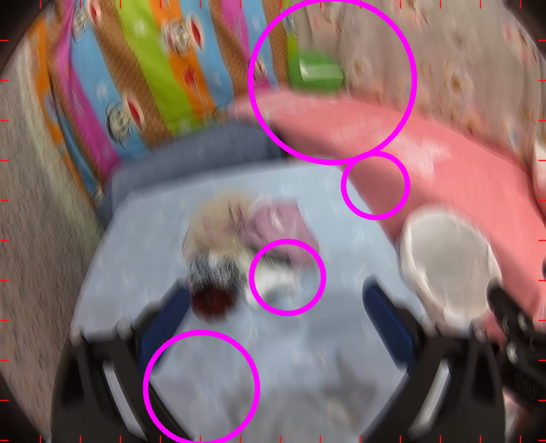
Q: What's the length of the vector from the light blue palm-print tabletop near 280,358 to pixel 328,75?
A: Looks like 1343 millimetres.
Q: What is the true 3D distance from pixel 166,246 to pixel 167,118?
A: Somewhere around 736 millimetres.
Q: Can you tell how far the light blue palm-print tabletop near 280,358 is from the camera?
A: I'd estimate 225 millimetres.
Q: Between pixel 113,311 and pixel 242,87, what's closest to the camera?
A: Pixel 113,311, by the look of it.
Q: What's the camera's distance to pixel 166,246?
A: That's 383 millimetres.
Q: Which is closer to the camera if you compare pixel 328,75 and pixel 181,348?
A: Pretty sure it's pixel 181,348.
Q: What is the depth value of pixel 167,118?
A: About 795 millimetres.
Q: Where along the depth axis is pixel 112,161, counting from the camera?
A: 710 millimetres, roughly.
